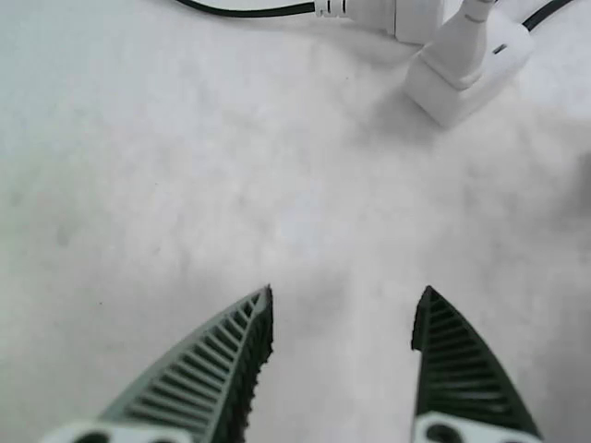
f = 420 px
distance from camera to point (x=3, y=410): 15.4 centimetres.
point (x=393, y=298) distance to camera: 15.7 centimetres.
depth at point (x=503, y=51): 16.8 centimetres.
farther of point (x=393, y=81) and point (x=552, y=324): Point (x=393, y=81).
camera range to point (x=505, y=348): 14.8 centimetres.
